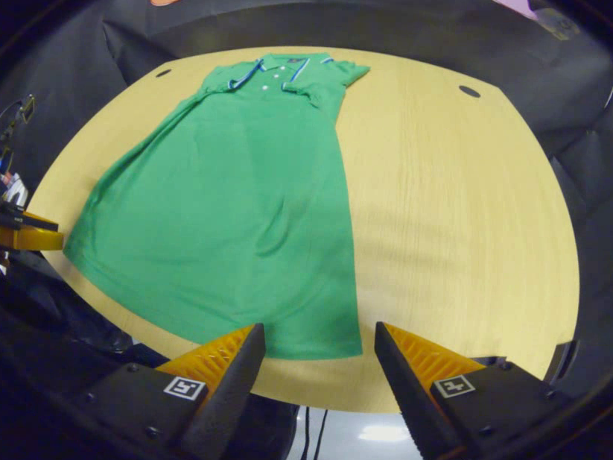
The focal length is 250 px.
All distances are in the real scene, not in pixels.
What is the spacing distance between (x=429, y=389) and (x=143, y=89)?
84.1 centimetres

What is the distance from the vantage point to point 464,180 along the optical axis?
235mm

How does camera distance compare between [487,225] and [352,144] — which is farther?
[352,144]

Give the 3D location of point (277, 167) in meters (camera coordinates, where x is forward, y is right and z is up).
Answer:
(0.253, -0.032, 0.078)

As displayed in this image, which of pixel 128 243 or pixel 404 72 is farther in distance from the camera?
pixel 404 72

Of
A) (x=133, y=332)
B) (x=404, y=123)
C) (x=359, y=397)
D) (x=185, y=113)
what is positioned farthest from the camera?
(x=185, y=113)

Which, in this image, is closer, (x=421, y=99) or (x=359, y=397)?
(x=359, y=397)

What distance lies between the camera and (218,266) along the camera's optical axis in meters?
0.204

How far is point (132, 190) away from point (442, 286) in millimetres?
376

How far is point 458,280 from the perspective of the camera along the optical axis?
184 millimetres

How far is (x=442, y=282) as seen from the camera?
185mm

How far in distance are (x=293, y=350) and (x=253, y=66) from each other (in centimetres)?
57.3

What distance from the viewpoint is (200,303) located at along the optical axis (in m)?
0.189

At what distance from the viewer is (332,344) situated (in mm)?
169

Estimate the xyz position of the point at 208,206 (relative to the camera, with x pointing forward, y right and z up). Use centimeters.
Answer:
(23.3, -10.2, 2.7)

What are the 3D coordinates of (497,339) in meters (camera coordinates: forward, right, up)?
(0.149, 0.181, -0.122)

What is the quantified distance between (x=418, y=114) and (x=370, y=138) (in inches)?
4.64

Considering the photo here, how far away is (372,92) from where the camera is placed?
333mm

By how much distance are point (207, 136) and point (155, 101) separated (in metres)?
0.290

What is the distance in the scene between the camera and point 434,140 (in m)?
0.269

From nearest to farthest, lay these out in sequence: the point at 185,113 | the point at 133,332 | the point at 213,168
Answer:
the point at 133,332 → the point at 213,168 → the point at 185,113

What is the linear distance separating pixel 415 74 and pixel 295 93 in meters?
0.299

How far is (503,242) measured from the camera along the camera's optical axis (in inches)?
7.68
